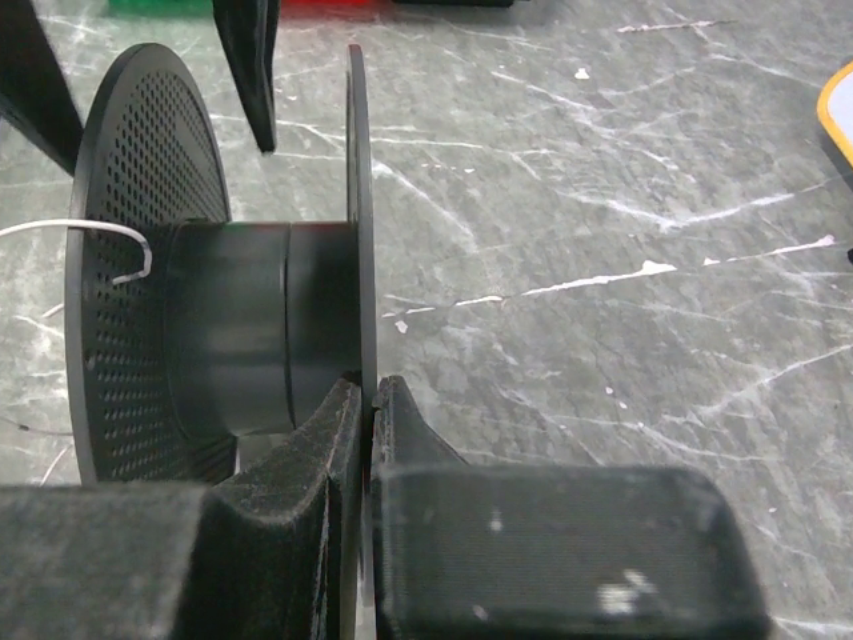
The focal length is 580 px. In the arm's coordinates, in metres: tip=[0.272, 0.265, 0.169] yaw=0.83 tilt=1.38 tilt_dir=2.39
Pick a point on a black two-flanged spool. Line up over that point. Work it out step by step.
Black two-flanged spool: at (212, 347)
Going straight down, the gripper lands at: (380, 512)
Offset right in the image ~ -0.053 m
Offset up in the image ~ 0.025 m
Image right, in the arm's axes = (cos(yaw), sin(yaw)) = (cos(0.83), sin(0.83)) = (0.675, 0.738)
Image up, in the arm's axes = (-sin(yaw), cos(yaw)) = (-0.738, 0.675)
Move = offset right * image right + offset up * image up = -0.053 * (0.675, 0.738) + 0.025 * (-0.738, 0.675) = (-0.054, -0.022) m
Target = tip + move = (0.272, 0.265) + (-0.054, -0.022) = (0.218, 0.243) m
Length of the move = sqrt((-0.054)**2 + (-0.022)**2) = 0.058 m
Lined up before the move (within 0.02 m)? 0.058 >= 0.02, so no
